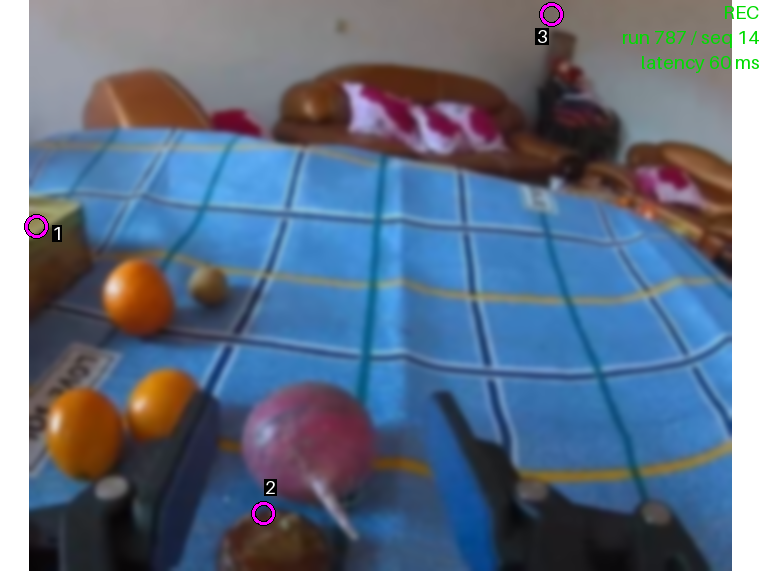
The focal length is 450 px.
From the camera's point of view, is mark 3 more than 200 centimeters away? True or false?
True.
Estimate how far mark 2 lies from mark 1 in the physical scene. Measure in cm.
Around 32.5 centimeters, point to point.
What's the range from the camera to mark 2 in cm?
The camera is 14.2 centimeters from mark 2.
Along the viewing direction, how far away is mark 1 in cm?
Roughly 29.7 centimeters.
